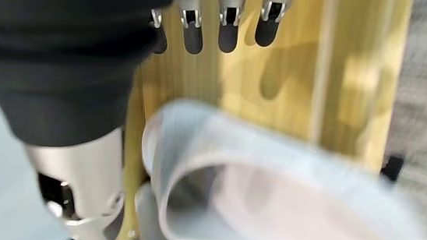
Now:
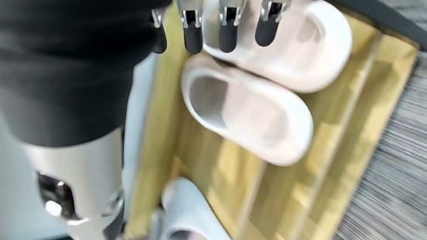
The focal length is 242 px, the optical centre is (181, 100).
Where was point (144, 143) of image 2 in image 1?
hidden
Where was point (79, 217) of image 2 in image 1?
on the gripper
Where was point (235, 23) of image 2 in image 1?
on the gripper
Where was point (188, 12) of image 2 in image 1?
on the gripper
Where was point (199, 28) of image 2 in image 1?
on the gripper
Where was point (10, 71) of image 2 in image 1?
on the gripper
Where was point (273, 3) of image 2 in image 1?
on the gripper
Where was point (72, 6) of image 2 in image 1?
on the gripper
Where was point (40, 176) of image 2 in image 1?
on the gripper
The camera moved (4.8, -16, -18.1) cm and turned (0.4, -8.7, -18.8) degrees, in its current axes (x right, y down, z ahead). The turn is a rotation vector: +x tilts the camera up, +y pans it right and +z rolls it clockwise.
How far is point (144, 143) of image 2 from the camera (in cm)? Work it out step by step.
Same point in image 1: hidden, so can't triangulate
Estimated depth ≈ 39.2 cm
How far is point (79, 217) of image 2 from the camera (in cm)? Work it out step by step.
Same point in image 1: it moves with the camera, so can't triangulate
Estimated depth ≈ 6.3 cm
